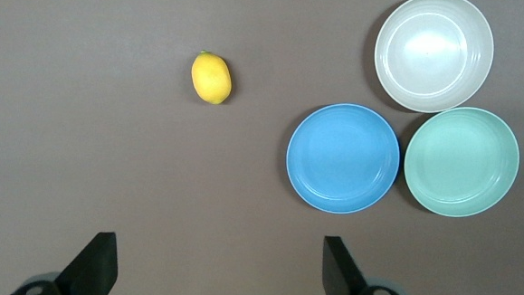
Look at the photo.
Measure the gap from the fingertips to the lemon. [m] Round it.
0.42 m

